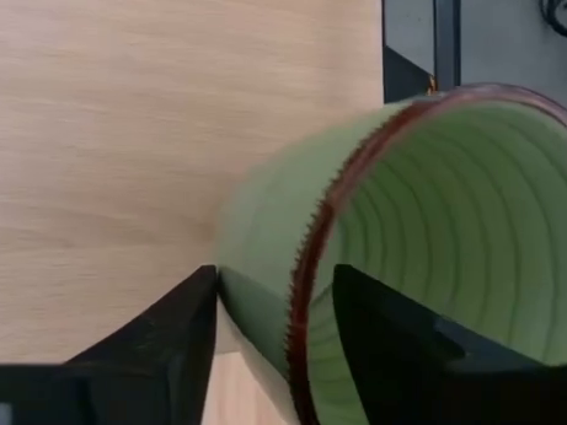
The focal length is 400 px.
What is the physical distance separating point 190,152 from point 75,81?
0.05 meters

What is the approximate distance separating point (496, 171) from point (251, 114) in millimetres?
101

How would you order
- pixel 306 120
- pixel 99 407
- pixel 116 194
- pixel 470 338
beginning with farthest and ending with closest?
1. pixel 306 120
2. pixel 116 194
3. pixel 470 338
4. pixel 99 407

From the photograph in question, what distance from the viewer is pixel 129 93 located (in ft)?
0.52

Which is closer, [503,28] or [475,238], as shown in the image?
[475,238]

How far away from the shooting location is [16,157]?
0.14 m

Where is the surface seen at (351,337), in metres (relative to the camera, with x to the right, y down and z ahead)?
(0.015, 0.029, 0.095)

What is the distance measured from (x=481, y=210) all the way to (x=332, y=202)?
0.257ft

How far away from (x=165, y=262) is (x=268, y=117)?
8.0 cm

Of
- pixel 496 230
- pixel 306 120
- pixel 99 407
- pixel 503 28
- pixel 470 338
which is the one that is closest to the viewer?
pixel 99 407

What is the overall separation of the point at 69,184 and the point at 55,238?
0.02 metres

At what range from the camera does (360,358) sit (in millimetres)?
90

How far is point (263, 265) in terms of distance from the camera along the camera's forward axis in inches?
3.49

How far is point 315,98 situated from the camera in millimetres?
194

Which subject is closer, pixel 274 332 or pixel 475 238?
pixel 274 332

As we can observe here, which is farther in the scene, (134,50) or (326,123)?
(326,123)

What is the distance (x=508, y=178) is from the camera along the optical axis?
0.12 meters

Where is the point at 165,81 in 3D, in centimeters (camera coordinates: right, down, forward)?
(-5.0, -5.5, 16.4)

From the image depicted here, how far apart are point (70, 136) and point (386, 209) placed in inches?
4.89

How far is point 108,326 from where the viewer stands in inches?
6.04

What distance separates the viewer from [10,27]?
0.14 m

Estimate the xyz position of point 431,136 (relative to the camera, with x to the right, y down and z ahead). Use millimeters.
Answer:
(44, -23, 125)

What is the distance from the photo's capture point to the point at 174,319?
0.231ft
